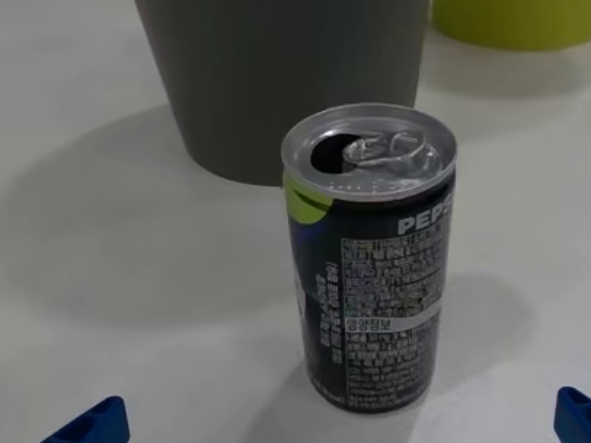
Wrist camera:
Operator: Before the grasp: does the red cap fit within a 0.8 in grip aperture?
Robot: This image doesn't seem to have a red cap in it.
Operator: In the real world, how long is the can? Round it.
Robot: approx. 4 in
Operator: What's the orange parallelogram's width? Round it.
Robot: I can't tell, because I don't see any orange parallelogram.
